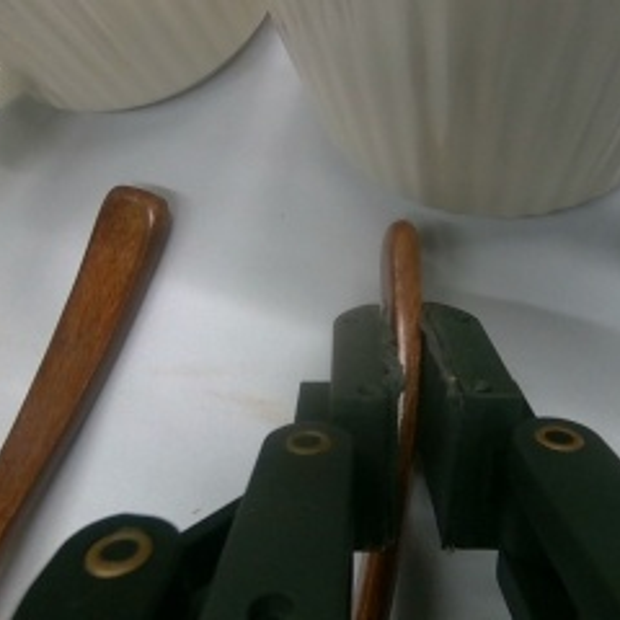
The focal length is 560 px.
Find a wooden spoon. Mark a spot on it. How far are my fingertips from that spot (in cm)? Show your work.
Where the fingertips would meet: at (395, 353), depth ≈ 11.2 cm
Wooden spoon: at (133, 220), depth ≈ 12.3 cm
Forward = object depth - fingertip depth = 12.3 - 11.2 = 1.1 cm
Right of the fingertips ≈ -5.7 cm
Down from the fingertips ≈ -2.8 cm
Distance = √(forward² + right² + down²) = √(1.1² + (-5.7)² + (-2.8)²) = 6.4 cm
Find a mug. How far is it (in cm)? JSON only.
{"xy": [502, 104], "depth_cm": 7.4}
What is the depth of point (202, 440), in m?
0.116
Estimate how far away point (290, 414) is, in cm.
11.5
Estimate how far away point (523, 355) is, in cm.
11.0
